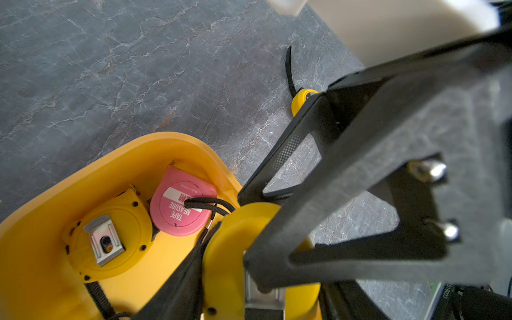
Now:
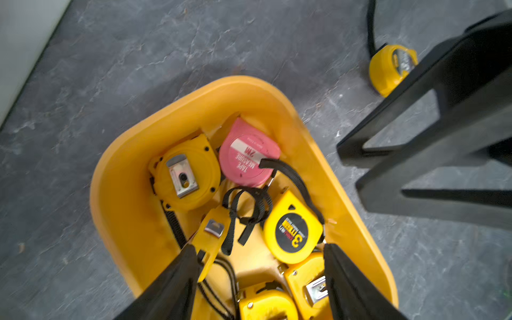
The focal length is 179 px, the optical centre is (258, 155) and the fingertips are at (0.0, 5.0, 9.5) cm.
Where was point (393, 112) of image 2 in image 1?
[281, 157]
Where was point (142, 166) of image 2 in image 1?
[53, 235]
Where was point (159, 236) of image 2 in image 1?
[77, 315]
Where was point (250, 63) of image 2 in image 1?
[182, 111]
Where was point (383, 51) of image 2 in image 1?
[299, 94]
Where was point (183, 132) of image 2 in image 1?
[106, 189]
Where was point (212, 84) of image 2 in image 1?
[133, 142]
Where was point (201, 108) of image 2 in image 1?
[125, 164]
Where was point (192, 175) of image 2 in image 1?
[116, 236]
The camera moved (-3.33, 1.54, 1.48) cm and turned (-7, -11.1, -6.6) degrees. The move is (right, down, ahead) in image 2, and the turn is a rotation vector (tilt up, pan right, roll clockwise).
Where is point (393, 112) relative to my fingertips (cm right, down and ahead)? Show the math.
Same point in image 1: (281, 157)
Lens distortion: small
Corrected for the turn = (281, 157) rotated by (7, 11.1, 6.6) degrees = (319, 139)
Shift in x = 319 - 393 = -74 px
Pixels from centre = 319 - 258 = 61 px
Depth = (focal length * move right - pixels from centre * move ahead) / shift = (179 * (-3.33) - 61 * 1.48) / (-74) = (-596.07 - 90.28) / (-74) = -686.35 / (-74) = 9.3 cm
Right of the camera = (x - centre x) * depth / focal length = (393 - 258) * 9.3 / 179 = 7.0 cm
Down from the camera = (y - centre y) * depth / focal length = (112 - 155) * 9.3 / 179 = -2.2 cm
Offset = (right, down, depth) - fingertips = (7.0, -2.2, 9.3) - (0.0, 5.0, 9.5) = (7.0, -7.2, -0.2) cm
Between the fingers? no
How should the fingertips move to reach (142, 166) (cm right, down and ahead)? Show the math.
Same point in image 1: (53, 235)
Lens distortion: small
Corrected for the turn = (53, 235) rotated by (7, 11.1, 6.6) degrees = (119, 182)
Shift in x = 119 - 142 = -23 px
Pixels from centre = 119 - 258 = -139 px
Depth = (focal length * move right - pixels from centre * move ahead) / shift = (179 * (-3.33) - (-139) * 1.48) / (-23) = (-596.07 - (-205.72)) / (-23) = -390.35 / (-23) = 17.0 cm
Right of the camera = (x - centre x) * depth / focal length = (142 - 258) * 17.0 / 179 = -11.0 cm
Down from the camera = (y - centre y) * depth / focal length = (166 - 155) * 17.0 / 179 = 1.0 cm
Offset = (right, down, depth) - fingertips = (-11.0, 1.0, 17.0) - (0.0, 5.0, 9.5) = (-11.0, -4.0, 7.5) cm
Between the fingers? no
